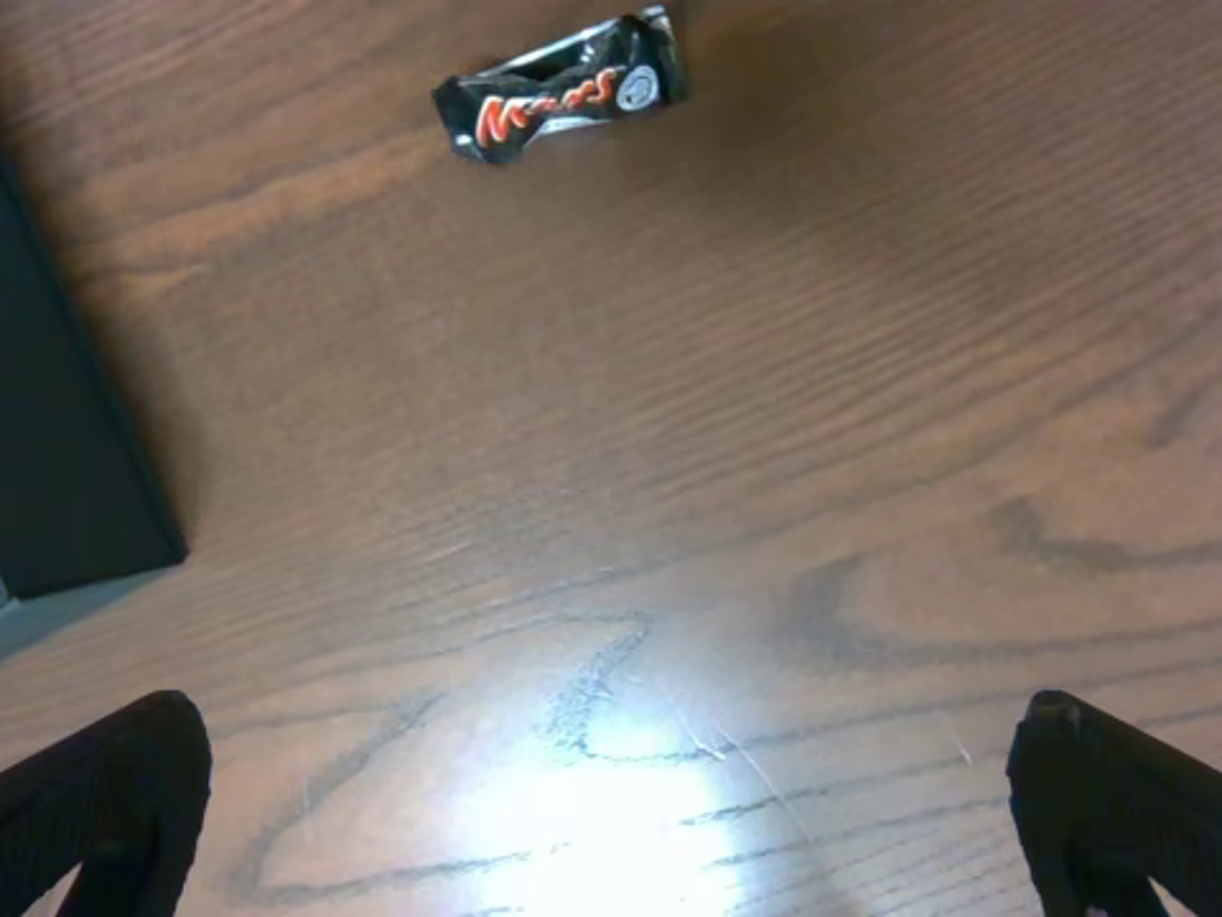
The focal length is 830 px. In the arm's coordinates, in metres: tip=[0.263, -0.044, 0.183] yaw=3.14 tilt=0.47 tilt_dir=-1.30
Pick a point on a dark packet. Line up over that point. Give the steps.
Dark packet: pixel (604, 75)
Spot straight below the gripper: (683, 566)
Gap right in the picture ≈ -0.024 m
Gap up in the picture ≈ 0.160 m
Picture right, in the arm's axes = (cos(yaw), sin(yaw)) = (cos(3.14), sin(3.14)) = (-1.000, 0.002)
Picture up, in the arm's axes = (-sin(yaw), cos(yaw)) = (-0.002, -1.000)
Move = gap right * picture right + gap up * picture up = -0.024 * (-1.000, 0.002) + 0.160 * (-0.002, -1.000) = (0.024, -0.160) m
Target = tip + move = (0.263, -0.044) + (0.024, -0.160) = (0.287, -0.204) m
Distance to move = sqrt(0.024^2 + (-0.160)^2) = 0.162 m
Already lined up (within 0.02 m)? 0.162 >= 0.02, so no
